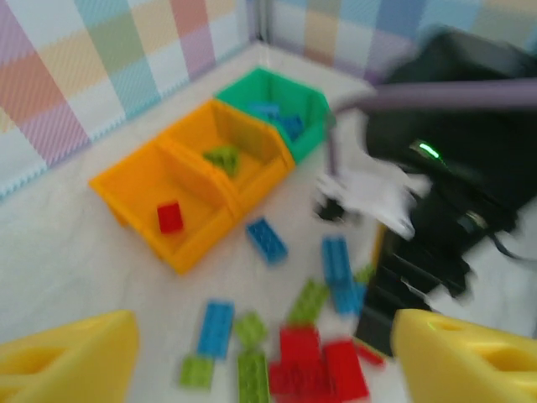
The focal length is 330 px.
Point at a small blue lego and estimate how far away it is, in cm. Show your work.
Position in the image: (338, 274)
Edges: (333, 236), (339, 285)
Span in pixels = sqrt((339 - 333)^2 + (285 - 236)^2) = 49 px
Physical span: about 6.6 cm
Depth = focal length * physical span / span in pixels = 330 * 6.6 / 49 = 44.4 cm
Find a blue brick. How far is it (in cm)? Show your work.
Position in the image: (213, 342)
Edges: (210, 357), (221, 301)
Span in pixels = sqrt((221 - 210)^2 + (357 - 301)^2) = 57 px
Physical span: about 6.3 cm
Depth = focal length * physical span / span in pixels = 330 * 6.3 / 57 = 36.5 cm
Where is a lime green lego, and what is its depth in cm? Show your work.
Position in the image: (310, 301)
Edges: (297, 299), (319, 310)
Span in pixels = sqrt((319 - 297)^2 + (310 - 299)^2) = 25 px
Physical span: about 3.0 cm
Depth = focal length * physical span / span in pixels = 330 * 3.0 / 25 = 39.6 cm
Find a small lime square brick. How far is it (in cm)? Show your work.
Position in the image: (196, 368)
Edges: (181, 370), (212, 374)
Span in pixels = sqrt((212 - 181)^2 + (374 - 370)^2) = 31 px
Physical span: about 3.4 cm
Depth = focal length * physical span / span in pixels = 330 * 3.4 / 31 = 36.2 cm
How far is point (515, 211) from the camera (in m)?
0.200
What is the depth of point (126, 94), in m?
0.653
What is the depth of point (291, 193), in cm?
52.1
